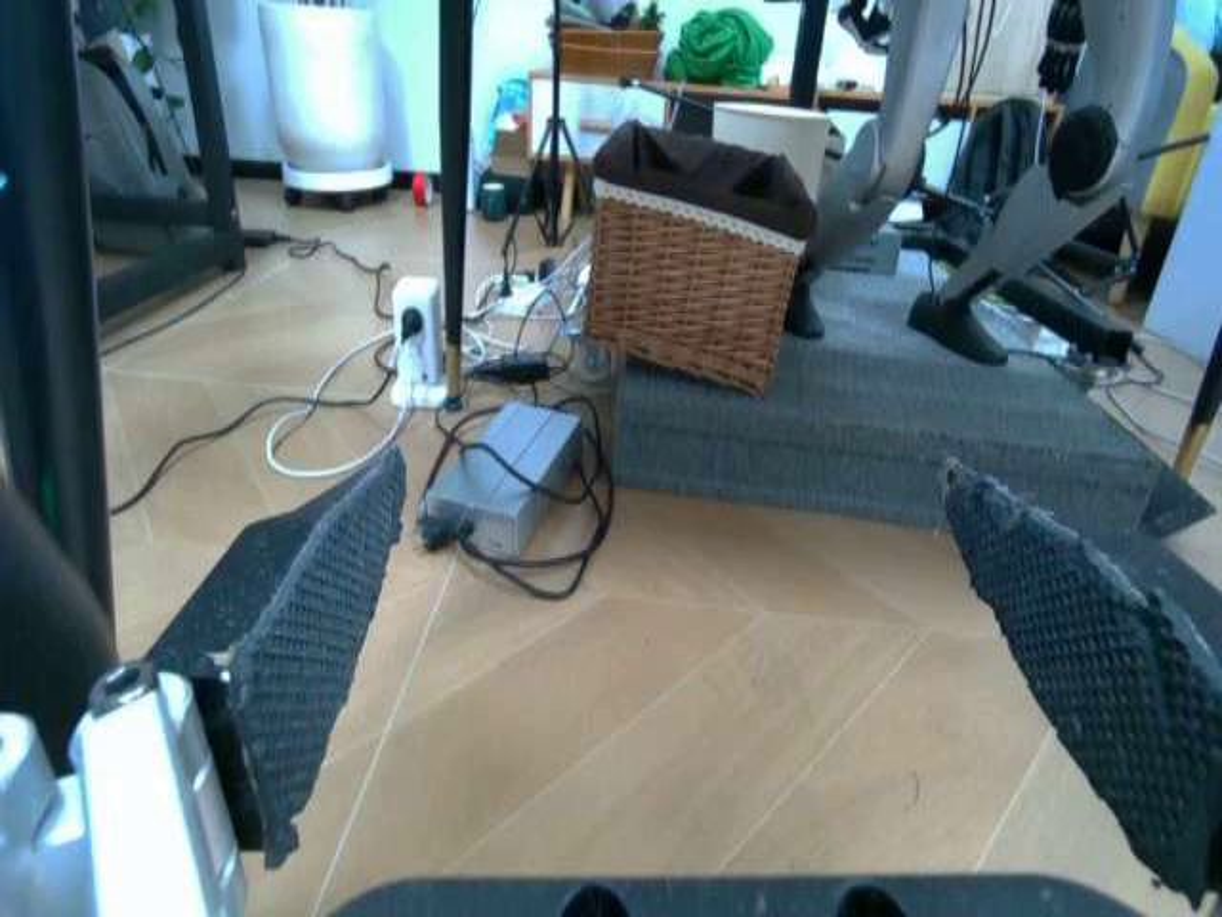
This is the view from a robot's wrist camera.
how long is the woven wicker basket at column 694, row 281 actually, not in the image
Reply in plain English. Tip to tip, the woven wicker basket at column 694, row 281 measures about 11.0 inches.
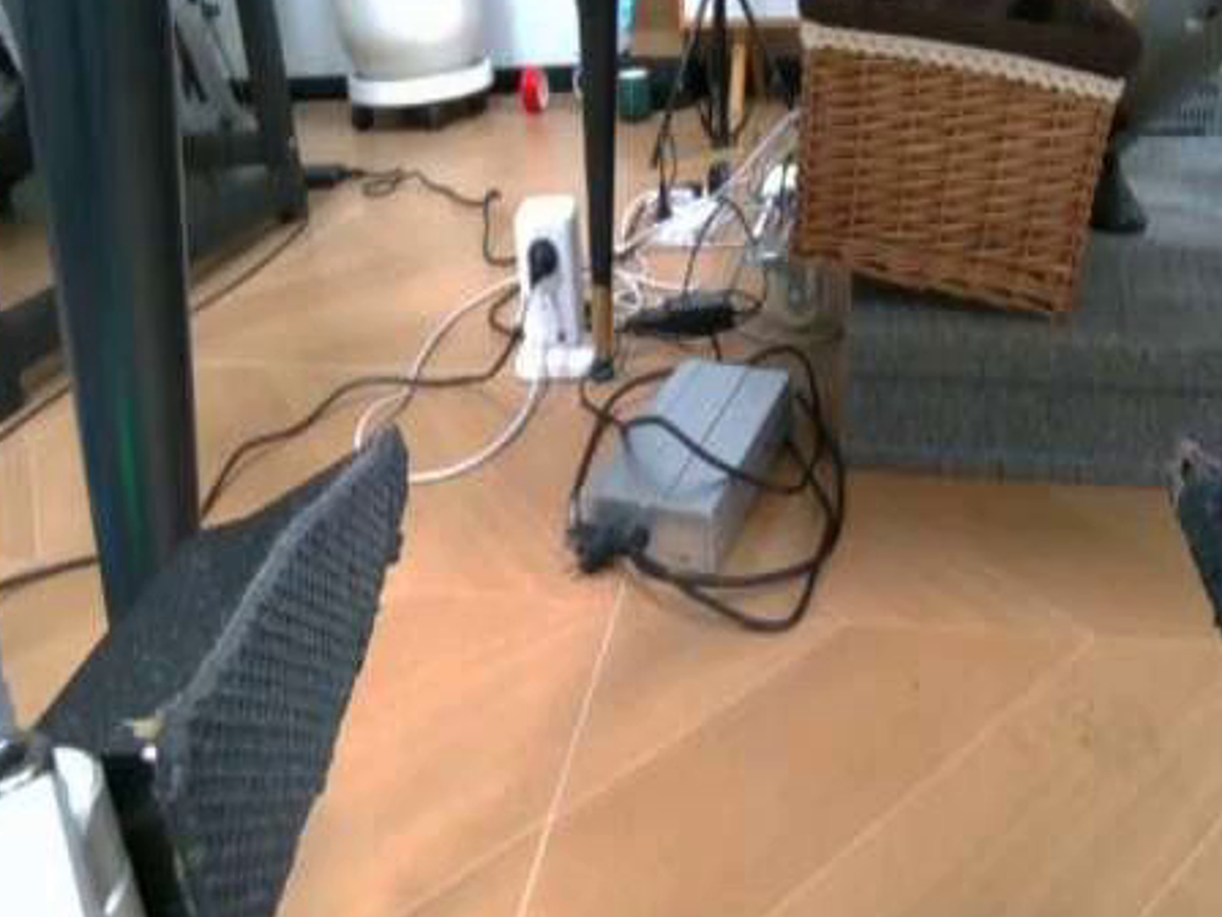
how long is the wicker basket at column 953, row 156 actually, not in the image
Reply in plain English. Tip to tip, the wicker basket at column 953, row 156 measures about 11.1 inches.
